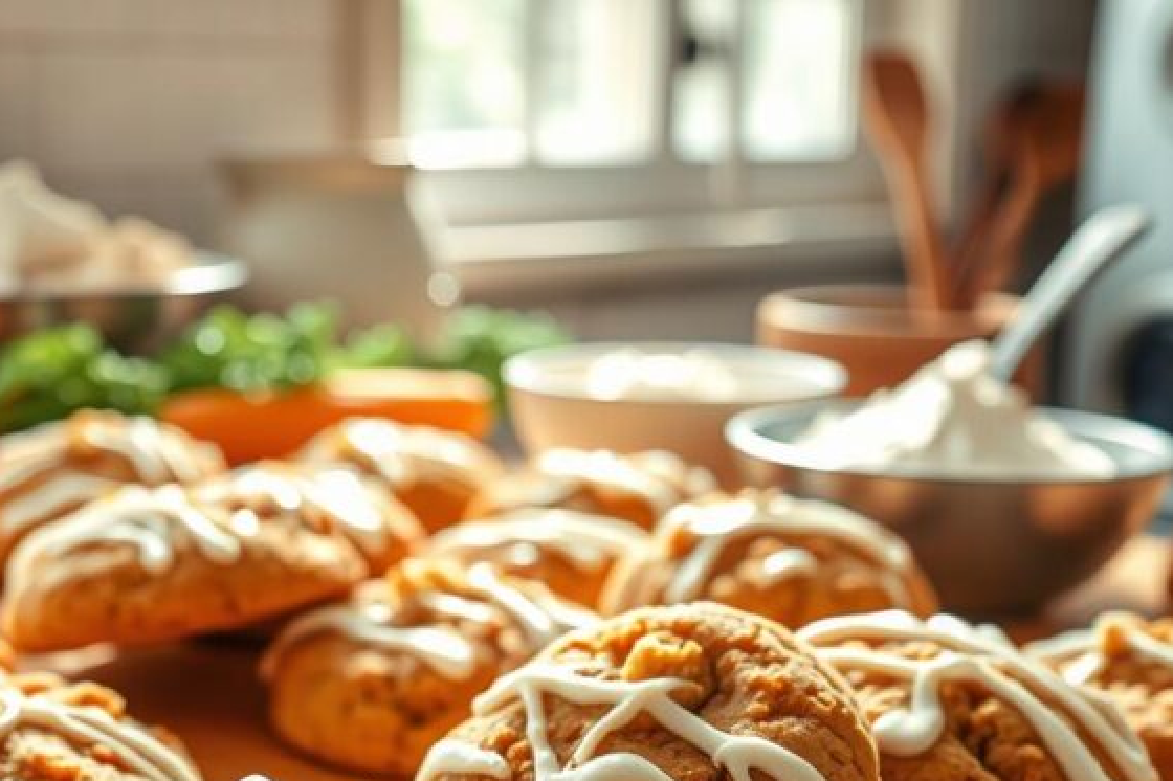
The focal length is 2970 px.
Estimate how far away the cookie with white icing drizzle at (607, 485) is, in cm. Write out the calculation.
Edges: (487, 487), (719, 491)
Actual size ≈ 5.8 cm
Apparent size = √((719 − 487)² + (491 − 487)²) = 232 px
Distance = focal length × actual size ÷ apparent size = 2970 × 5.8 ÷ 232 = 74.2 cm
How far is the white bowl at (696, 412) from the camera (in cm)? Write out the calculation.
Edges: (506, 363), (845, 391)
Actual size ≈ 9.7 cm
Apparent size = √((845 − 506)² + (391 − 363)²) = 340 px
Distance = focal length × actual size ÷ apparent size = 2970 × 9.7 ÷ 340 = 84.7 cm
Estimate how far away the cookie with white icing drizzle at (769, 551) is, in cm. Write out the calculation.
Edges: (609, 578), (940, 607)
Actual size ≈ 7.3 cm
Apparent size = √((940 − 609)² + (607 − 578)²) = 332 px
Distance = focal length × actual size ÷ apparent size = 2970 × 7.3 ÷ 332 = 65.3 cm
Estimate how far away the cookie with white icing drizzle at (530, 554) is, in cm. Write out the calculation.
Edges: (433, 535), (604, 592)
Actual size ≈ 4.3 cm
Apparent size = √((604 − 433)² + (592 − 535)²) = 180 px
Distance = focal length × actual size ÷ apparent size = 2970 × 4.3 ÷ 180 = 71.0 cm
